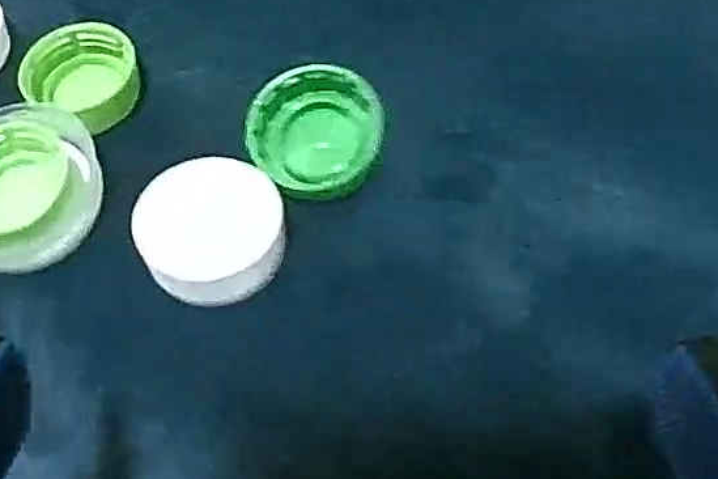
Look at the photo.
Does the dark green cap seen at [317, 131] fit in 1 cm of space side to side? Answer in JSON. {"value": false}
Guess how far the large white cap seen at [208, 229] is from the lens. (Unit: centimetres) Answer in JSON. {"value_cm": 15.7}
